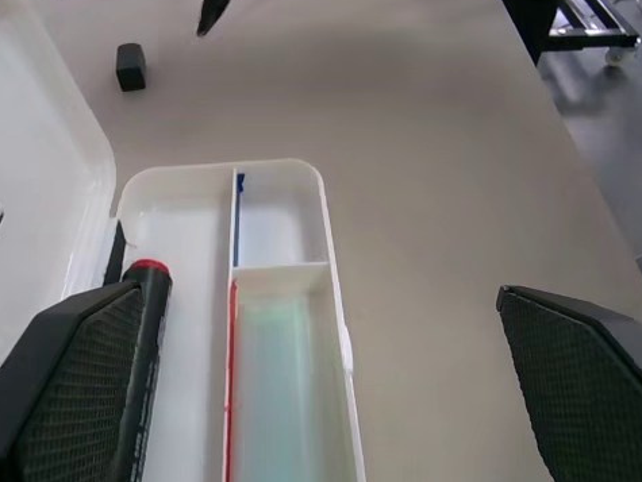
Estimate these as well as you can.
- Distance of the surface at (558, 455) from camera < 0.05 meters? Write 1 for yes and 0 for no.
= 0
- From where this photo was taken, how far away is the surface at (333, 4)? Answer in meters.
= 0.325
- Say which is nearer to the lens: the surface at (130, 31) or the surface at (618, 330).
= surface at (618, 330)
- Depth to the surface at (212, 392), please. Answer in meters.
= 0.153
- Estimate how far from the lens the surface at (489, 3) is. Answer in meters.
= 0.323
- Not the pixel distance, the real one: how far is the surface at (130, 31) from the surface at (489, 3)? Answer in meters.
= 0.212
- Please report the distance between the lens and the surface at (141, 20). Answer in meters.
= 0.316
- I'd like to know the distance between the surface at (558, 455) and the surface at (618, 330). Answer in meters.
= 0.023
